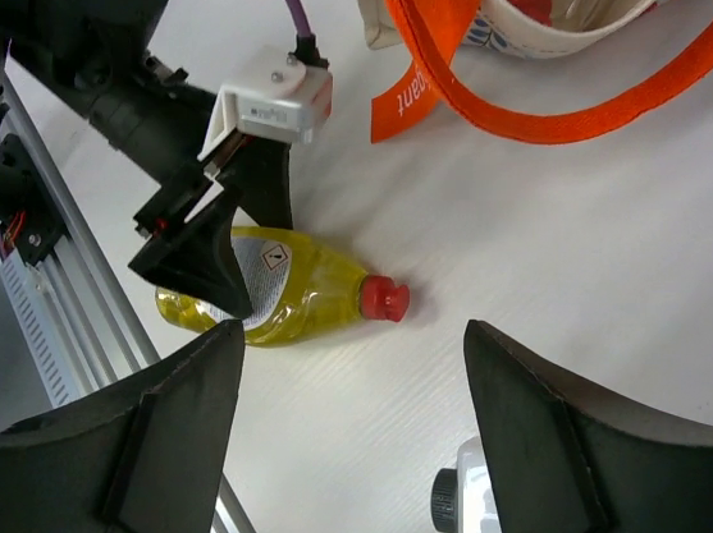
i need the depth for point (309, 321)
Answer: I'd estimate 346 mm.
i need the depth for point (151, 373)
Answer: I'd estimate 101 mm.
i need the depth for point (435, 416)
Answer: I'd estimate 332 mm.
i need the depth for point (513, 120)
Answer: I'd estimate 242 mm.
